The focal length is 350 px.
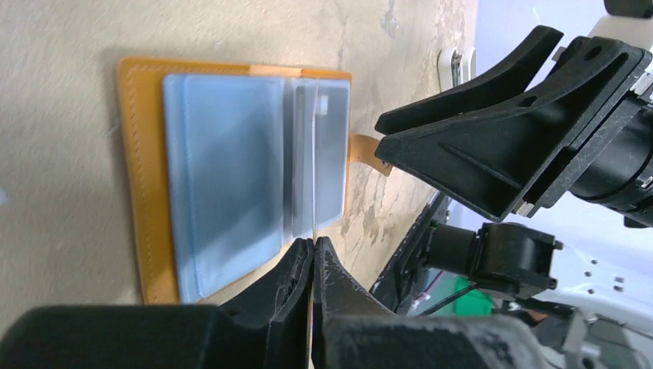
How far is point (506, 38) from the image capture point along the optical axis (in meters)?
0.56

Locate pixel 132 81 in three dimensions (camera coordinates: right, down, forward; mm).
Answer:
(-64, -34, 114)

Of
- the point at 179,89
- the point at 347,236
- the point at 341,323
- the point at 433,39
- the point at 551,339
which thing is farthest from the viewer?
the point at 551,339

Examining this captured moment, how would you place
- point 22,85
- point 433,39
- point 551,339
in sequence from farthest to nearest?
point 551,339 → point 433,39 → point 22,85

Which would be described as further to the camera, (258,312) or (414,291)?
(414,291)

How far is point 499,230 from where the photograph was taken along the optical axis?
0.41 m

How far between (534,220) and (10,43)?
30.53 inches

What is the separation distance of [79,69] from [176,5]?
43 millimetres

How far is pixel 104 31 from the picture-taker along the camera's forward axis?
0.11 m

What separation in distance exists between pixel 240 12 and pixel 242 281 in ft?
0.43

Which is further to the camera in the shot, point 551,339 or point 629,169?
point 551,339

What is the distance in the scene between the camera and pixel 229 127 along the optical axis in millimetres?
147

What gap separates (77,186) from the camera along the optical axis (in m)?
0.11

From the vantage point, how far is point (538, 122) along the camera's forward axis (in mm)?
176

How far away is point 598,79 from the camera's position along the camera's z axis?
0.16 m

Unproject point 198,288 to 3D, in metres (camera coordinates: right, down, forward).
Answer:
(-0.055, 0.045, 0.149)

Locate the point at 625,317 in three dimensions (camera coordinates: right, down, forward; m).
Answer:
(0.317, 0.141, 0.357)

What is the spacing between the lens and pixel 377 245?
351 millimetres

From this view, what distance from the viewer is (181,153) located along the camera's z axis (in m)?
0.13

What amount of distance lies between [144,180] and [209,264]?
0.05 metres

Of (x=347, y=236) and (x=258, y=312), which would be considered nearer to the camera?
(x=258, y=312)

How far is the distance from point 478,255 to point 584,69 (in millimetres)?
308

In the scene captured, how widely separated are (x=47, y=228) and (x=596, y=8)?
0.66 metres
